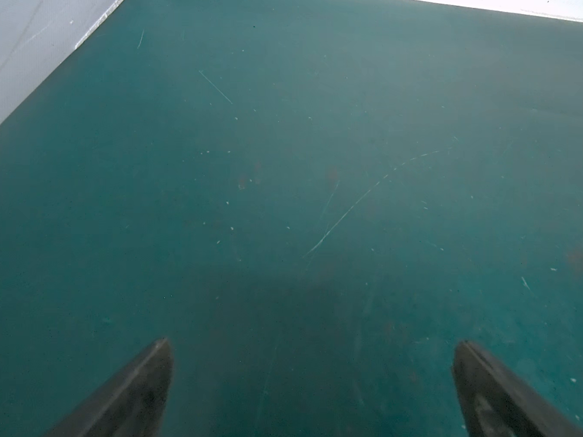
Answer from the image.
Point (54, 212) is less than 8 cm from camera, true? No.
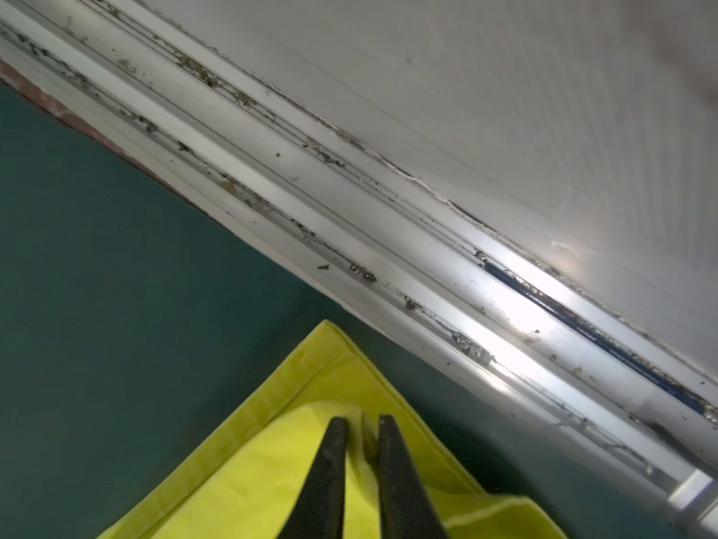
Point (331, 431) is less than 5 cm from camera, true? No.
